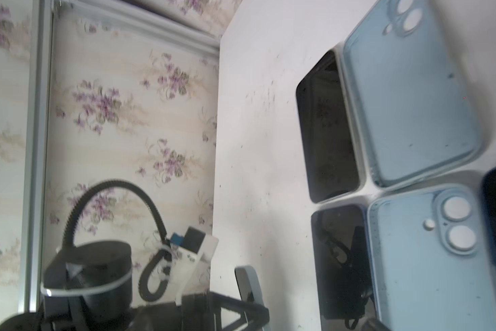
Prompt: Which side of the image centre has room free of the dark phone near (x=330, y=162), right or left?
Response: left

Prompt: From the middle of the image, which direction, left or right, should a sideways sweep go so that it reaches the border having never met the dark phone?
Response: left

